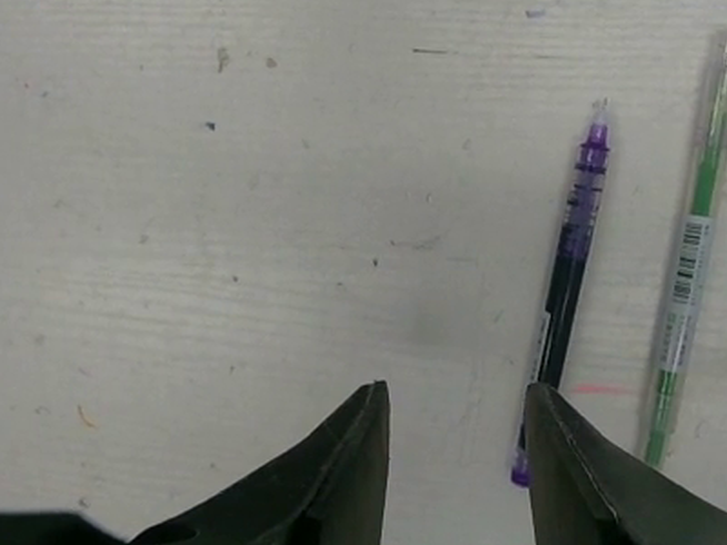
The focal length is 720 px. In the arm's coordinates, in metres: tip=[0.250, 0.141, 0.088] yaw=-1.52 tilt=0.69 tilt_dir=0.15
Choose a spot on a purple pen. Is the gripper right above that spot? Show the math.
Purple pen: pixel (558, 320)
Spot straight below the gripper: (477, 293)
Gap right in the image ≈ 0.025 m
Gap up in the image ≈ -0.006 m
Image right, in the arm's axes = (cos(yaw), sin(yaw)) = (cos(-1.52), sin(-1.52)) = (0.051, -0.999)
Image up, in the arm's axes = (-sin(yaw), cos(yaw)) = (0.999, 0.051)
Move = gap right × image right + gap up × image up = 0.025 × (0.051, -0.999) + (-0.006) × (0.999, 0.051) = (-0.005, -0.025) m
Goal = tip + move = (0.250, 0.141) + (-0.005, -0.025) = (0.245, 0.116) m
Length of the move = √((-0.005)² + (-0.025)²) = 0.025 m
Lined up (within 0.02 m)? 0.025 ≥ 0.02, so no
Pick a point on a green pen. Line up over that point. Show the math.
Green pen: pixel (711, 142)
Spot straight below the gripper: (477, 293)
Gap right in the image ≈ 0.068 m
Gap up in the image ≈ 0.048 m
Image right, in the arm's axes = (cos(yaw), sin(yaw)) = (cos(-1.52), sin(-1.52)) = (0.051, -0.999)
Image up, in the arm's axes = (-sin(yaw), cos(yaw)) = (0.999, 0.051)
Move = gap right × image right + gap up × image up = 0.068 × (0.051, -0.999) + 0.048 × (0.999, 0.051) = (0.051, -0.065) m
Goal = tip + move = (0.250, 0.141) + (0.051, -0.065) = (0.301, 0.076) m
Length of the move = √(0.051² + (-0.065)²) = 0.083 m
Lined up before the move (within 0.02 m)? 0.083 ≥ 0.02, so no
